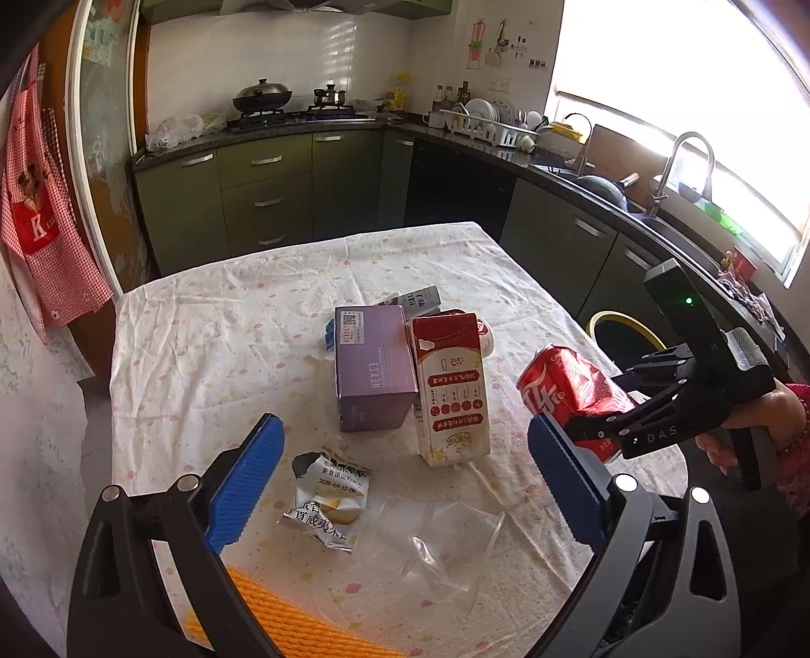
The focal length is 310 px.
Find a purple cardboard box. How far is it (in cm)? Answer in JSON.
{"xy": [375, 373], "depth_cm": 21.0}
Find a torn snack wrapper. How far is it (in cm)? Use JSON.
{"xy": [330, 487], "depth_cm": 19.5}
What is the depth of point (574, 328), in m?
0.403
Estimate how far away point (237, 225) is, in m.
1.307
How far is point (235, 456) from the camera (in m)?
0.080
